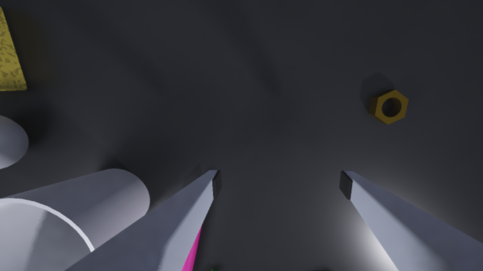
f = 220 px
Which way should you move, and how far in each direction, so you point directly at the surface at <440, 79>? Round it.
0.14 m right, 0.07 m up
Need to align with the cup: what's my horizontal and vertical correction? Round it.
0.19 m left, 0.06 m down
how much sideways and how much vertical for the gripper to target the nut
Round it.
0.10 m right, 0.04 m up
